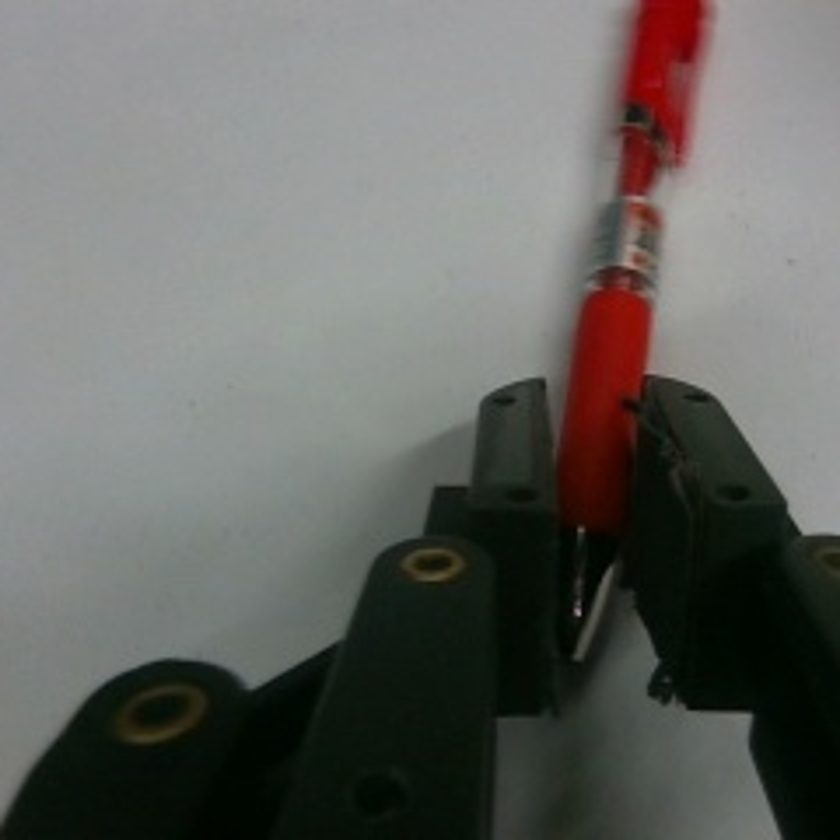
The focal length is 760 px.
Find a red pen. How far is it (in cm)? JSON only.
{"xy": [610, 341], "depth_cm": 10.1}
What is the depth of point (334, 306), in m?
0.133
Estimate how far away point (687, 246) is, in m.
0.138
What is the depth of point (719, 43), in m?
0.164
